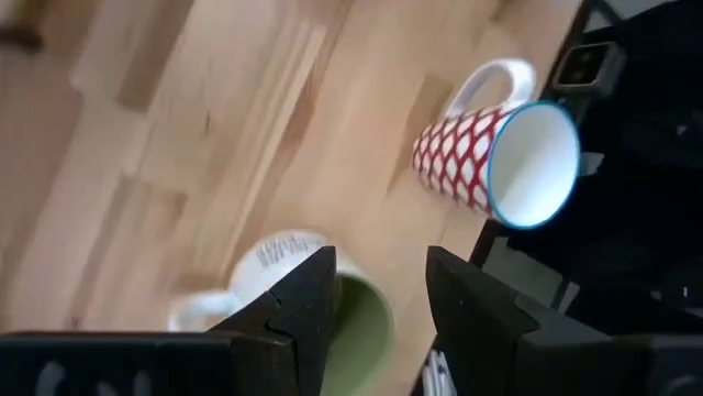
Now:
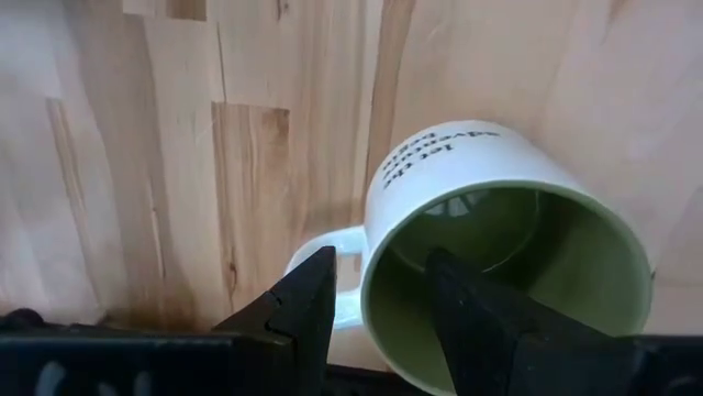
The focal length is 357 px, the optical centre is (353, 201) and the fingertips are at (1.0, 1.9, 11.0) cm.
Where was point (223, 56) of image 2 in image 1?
[148, 146]
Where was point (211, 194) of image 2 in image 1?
[86, 247]
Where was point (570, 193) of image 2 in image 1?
[370, 282]
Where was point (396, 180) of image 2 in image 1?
[273, 265]
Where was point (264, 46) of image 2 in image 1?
[185, 151]
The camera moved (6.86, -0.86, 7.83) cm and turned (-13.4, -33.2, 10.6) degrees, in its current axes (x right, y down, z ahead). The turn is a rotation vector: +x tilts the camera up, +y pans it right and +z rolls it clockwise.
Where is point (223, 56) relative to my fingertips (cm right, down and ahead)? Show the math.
Match in image 1: (148, 146)
Lens distortion: small
Corrected for the turn = (148, 146) rotated by (13.4, 33.2, -10.6) degrees = (356, 86)
Shift in x = 356 − 223 = 133 px
Pixels from centre = 356 − 353 = 3 px
Depth = (focal length × move right − pixels from centre × move ahead) / shift = (357 × 6.86 − 3 × 7.83) / 133 = (2449.02 − 23.49) / 133 = 2425.53 / 133 = 18.2 cm
Right of the camera = (x − centre x) × depth / focal length = (223 − 353) × 18.2 / 357 = -6.6 cm
Down from the camera = (y − centre y) × depth / focal length = (56 − 201) × 18.2 / 357 = -7.4 cm
From the fingertips = (right, down, depth) − fingertips = (-6.6, -7.4, 18.2) − (1.0, 1.9, 11.0) = (-7.6, -9.3, 7.2) cm
Between the fingers? no
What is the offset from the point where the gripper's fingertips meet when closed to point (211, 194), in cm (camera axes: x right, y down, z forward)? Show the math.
Match in image 1: (86, 247)
Lens distortion: small
Corrected for the turn = (86, 247) rotated by (13.4, 33.2, -10.6) degrees = (334, 182)
Shift in x = 334 − 211 = 123 px
Pixels from centre = 334 − 353 = -19 px
Depth = (focal length × move right − pixels from centre × move ahead) / shift = (357 × 6.86 − (-19) × 7.83) / 123 = (2449.02 − (-148.77)) / 123 = 2597.79 / 123 = 21.1 cm
Right of the camera = (x − centre x) × depth / focal length = (211 − 353) × 21.1 / 357 = -8.4 cm
Down from the camera = (y − centre y) × depth / focal length = (194 − 201) × 21.1 / 357 = -0.4 cm
From the fingertips = (right, down, depth) − fingertips = (-8.4, -0.4, 21.1) − (1.0, 1.9, 11.0) = (-9.4, -2.3, 10.1) cm
Between the fingers? no
